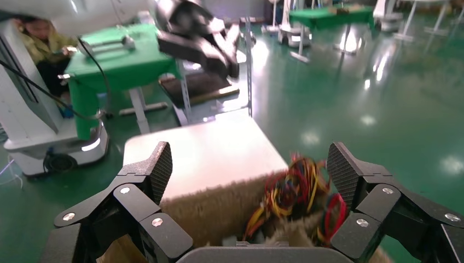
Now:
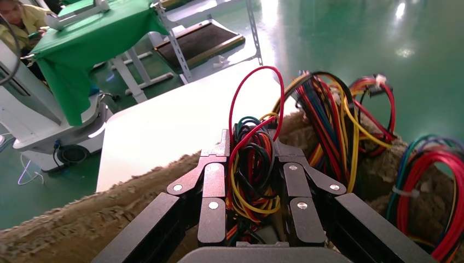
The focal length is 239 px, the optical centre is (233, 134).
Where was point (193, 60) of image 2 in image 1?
[194, 100]
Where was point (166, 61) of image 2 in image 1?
[168, 94]
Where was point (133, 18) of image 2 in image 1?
[157, 62]
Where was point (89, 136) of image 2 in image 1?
[82, 149]
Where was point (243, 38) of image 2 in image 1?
[238, 89]
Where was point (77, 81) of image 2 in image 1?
[93, 100]
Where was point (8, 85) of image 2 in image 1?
[22, 89]
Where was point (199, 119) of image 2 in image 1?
[206, 154]
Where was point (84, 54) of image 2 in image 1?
[110, 82]
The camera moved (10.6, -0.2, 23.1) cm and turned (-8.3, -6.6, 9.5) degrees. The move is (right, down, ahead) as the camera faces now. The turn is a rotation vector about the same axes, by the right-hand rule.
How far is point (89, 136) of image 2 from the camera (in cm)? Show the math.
Match in image 1: (82, 149)
Lens distortion: small
Without the rotation = (82, 149) rotated by (8.3, 6.6, -9.5) degrees = (120, 136)
Shift in x = 120 - 89 = 31 px
Pixels from centre = 120 - 233 = -113 px
Depth = (focal length * move right - pixels from centre * move ahead) / shift = (239 * 10.6 - (-113) * 23.1) / 31 = (2533.4 - (-2610.3)) / 31 = 5143.7 / 31 = 165.9 cm
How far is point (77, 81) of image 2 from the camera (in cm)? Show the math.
Match in image 1: (93, 100)
Lens distortion: small
Without the rotation = (93, 100) rotated by (8.3, 6.6, -9.5) degrees = (119, 88)
Shift in x = 119 - 77 = 42 px
Pixels from centre = 119 - 233 = -114 px
Depth = (focal length * move right - pixels from centre * move ahead) / shift = (239 * 10.6 - (-114) * 23.1) / 42 = (2533.4 - (-2633.4)) / 42 = 5166.8 / 42 = 123.0 cm
